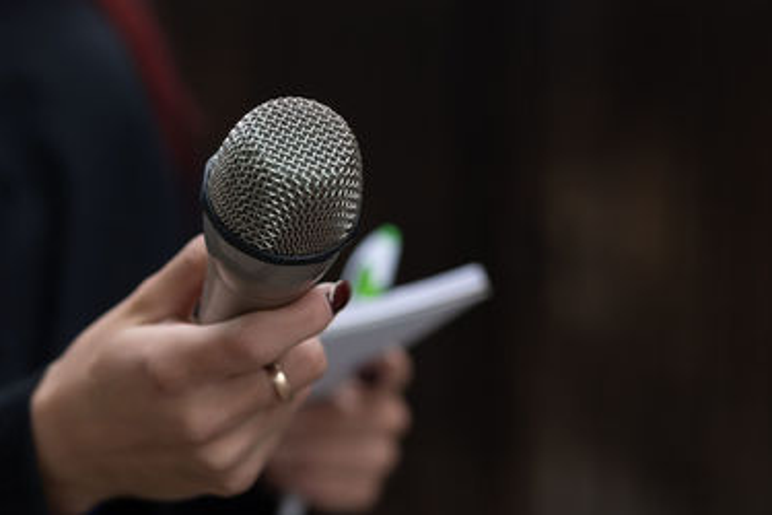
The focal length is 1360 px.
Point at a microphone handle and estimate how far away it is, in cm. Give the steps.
Position in the image: (250, 281)
Opposite edges: (204, 281), (320, 279)
Span in pixels = √((320 − 204)² + (281 − 279)²) = 116 px
Physical span ≈ 3.5 cm
Distance from the camera = focal length × physical span ÷ span in pixels = 1360 × 3.5 ÷ 116 = 41.0 cm
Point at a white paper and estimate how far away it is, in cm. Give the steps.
Position in the image: (398, 320)
Opposite edges: (313, 388), (484, 270)
Span in pixels = √((484 − 313)² + (388 − 270)²) = 208 px
Physical span ≈ 8.7 cm
Distance from the camera = focal length × physical span ÷ span in pixels = 1360 × 8.7 ÷ 208 = 56.9 cm
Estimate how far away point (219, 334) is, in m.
0.436
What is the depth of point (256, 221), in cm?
39.5
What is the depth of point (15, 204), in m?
0.757
